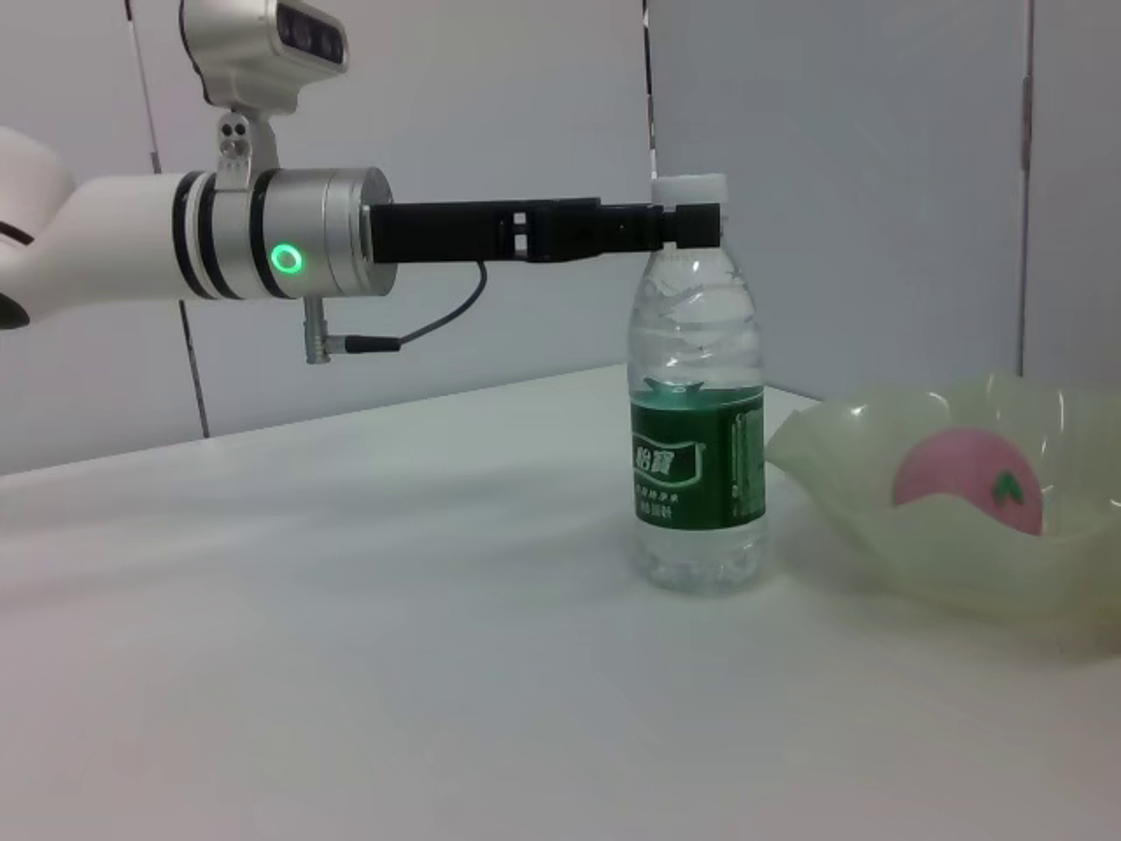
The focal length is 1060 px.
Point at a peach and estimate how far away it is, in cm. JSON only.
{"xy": [967, 477], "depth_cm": 47.1}
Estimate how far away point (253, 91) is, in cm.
45.8
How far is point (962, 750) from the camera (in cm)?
34.6
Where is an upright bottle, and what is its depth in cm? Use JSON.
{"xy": [697, 438], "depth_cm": 44.3}
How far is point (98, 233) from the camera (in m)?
0.471
